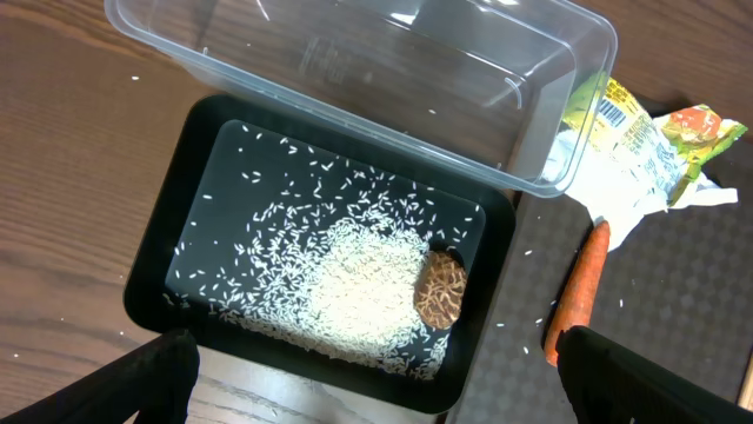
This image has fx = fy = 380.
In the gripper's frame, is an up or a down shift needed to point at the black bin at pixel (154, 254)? down
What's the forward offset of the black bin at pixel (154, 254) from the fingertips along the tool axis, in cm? 18.7
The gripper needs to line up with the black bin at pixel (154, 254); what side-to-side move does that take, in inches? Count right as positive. -7.1
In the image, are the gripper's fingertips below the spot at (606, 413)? no
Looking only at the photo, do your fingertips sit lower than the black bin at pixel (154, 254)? yes
